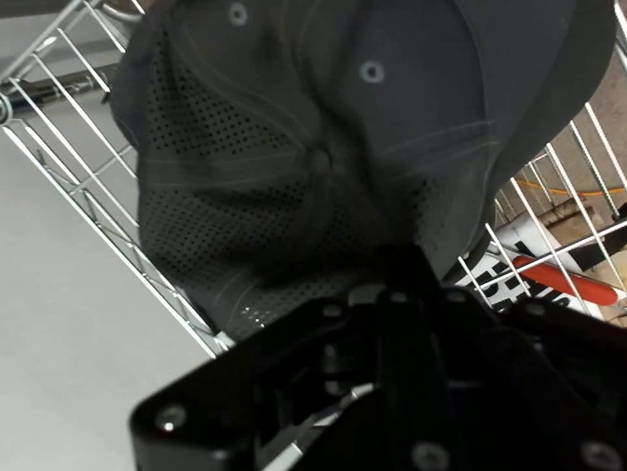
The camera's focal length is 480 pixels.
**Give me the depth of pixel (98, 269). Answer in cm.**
about 76.7 centimetres

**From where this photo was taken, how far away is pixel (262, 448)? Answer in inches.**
about 3.8 inches

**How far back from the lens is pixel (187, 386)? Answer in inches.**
about 3.7 inches

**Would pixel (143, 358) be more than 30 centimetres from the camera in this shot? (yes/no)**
yes

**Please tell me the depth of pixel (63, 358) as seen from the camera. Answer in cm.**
about 64.0 centimetres

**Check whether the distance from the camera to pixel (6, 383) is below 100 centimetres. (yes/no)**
yes

